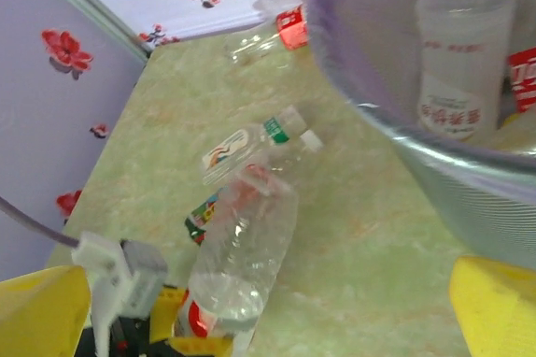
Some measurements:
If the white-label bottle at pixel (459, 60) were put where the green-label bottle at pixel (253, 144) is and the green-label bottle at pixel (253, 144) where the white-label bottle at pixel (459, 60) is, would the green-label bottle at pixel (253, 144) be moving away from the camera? No.
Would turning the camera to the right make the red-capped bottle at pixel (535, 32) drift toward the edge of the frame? No.
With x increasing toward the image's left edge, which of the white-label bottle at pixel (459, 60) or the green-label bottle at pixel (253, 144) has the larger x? The green-label bottle.
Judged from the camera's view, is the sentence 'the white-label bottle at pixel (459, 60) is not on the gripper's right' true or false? False.
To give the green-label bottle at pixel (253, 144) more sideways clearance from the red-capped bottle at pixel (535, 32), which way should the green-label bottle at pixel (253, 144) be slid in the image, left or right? Left.
